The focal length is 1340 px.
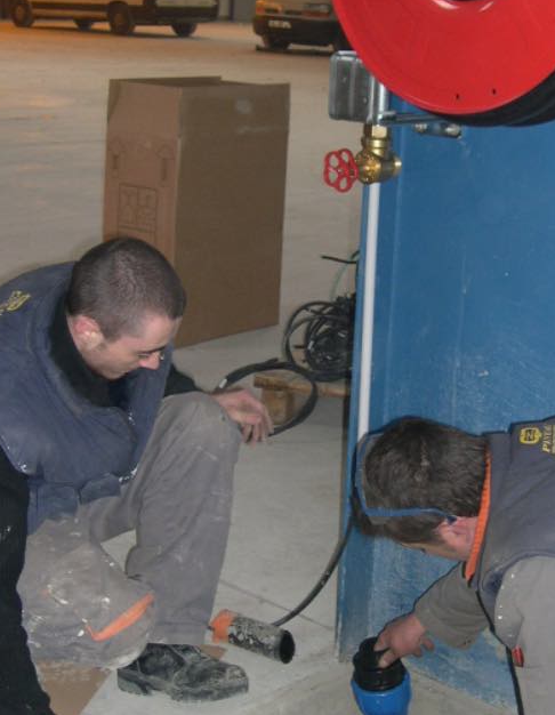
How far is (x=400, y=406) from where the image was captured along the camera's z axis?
9.64ft

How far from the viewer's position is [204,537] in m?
3.03

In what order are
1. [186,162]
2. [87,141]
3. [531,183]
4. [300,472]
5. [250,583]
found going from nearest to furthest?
[531,183]
[250,583]
[300,472]
[186,162]
[87,141]

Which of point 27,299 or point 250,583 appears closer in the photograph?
point 27,299

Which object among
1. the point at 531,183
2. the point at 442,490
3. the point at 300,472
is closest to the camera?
the point at 442,490

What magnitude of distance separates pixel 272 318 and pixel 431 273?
9.84 feet

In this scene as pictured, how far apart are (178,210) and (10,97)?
8.72 metres

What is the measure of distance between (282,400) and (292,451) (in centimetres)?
36

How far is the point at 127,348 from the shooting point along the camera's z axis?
2.50m

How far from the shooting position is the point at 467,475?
2178 millimetres

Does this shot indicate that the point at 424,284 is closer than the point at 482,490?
No

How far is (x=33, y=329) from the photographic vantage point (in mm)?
2541

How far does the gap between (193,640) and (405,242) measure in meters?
1.01

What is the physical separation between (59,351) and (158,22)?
19724mm

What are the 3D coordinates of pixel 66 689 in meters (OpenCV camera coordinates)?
(-0.45, 0.72, 2.95)

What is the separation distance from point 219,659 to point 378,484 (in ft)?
3.53

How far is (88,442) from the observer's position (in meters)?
2.63

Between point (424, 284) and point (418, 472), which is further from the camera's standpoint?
point (424, 284)

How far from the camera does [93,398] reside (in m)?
2.60

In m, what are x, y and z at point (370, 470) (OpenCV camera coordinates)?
(0.16, 0.19, 2.24)

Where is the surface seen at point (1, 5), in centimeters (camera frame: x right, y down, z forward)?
(-514, -658, 2510)

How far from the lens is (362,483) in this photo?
227cm

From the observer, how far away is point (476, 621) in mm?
2742
